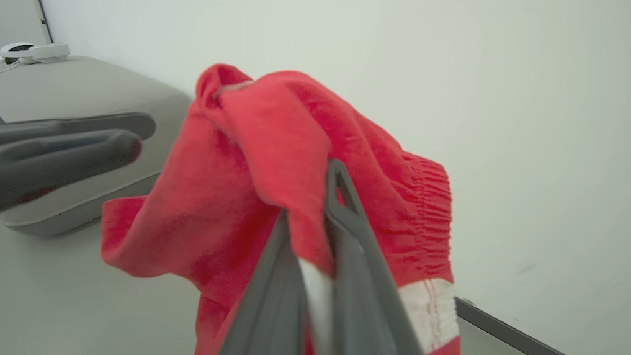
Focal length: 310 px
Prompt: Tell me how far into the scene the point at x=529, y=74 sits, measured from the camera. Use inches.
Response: 12.5 inches.

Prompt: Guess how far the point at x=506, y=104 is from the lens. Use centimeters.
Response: 34.2 centimeters.

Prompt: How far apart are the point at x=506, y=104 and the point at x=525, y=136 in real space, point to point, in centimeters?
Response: 4.2 centimeters.

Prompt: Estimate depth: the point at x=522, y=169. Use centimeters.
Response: 36.6 centimeters.

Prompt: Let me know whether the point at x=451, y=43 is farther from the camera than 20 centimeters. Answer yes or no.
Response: Yes.

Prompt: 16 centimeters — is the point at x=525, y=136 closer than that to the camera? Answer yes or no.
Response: No.

